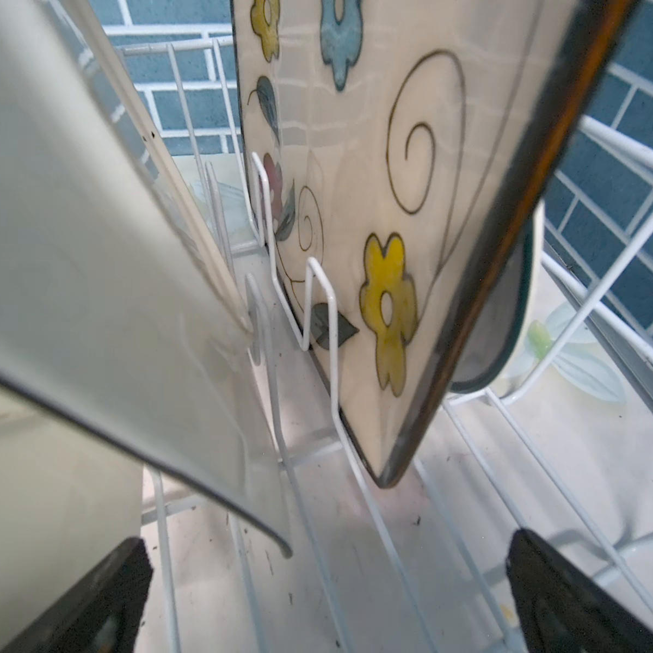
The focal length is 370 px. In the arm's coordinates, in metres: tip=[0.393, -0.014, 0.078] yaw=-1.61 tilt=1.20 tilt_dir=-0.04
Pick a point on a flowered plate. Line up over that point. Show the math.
Flowered plate: pixel (413, 107)
Where the gripper would land: (317, 603)
Gap right in the picture ~ 0.020 m
Gap up in the picture ~ 0.067 m
Picture right, in the arm's axes = (cos(yaw), sin(yaw)) = (cos(-1.61), sin(-1.61)) = (-0.039, -0.999)
Picture up, in the arm's axes = (-sin(yaw), cos(yaw)) = (0.999, -0.039)
Move = gap right * picture right + gap up * picture up = 0.020 * (-0.039, -0.999) + 0.067 * (0.999, -0.039) = (0.066, -0.023) m
New position = tip + move = (0.393, -0.014) + (0.066, -0.023) = (0.459, -0.037) m
Distance to move = sqrt(0.066**2 + (-0.023)**2) = 0.070 m
Lined up already (within 0.02 m)? 0.070 >= 0.02, so no
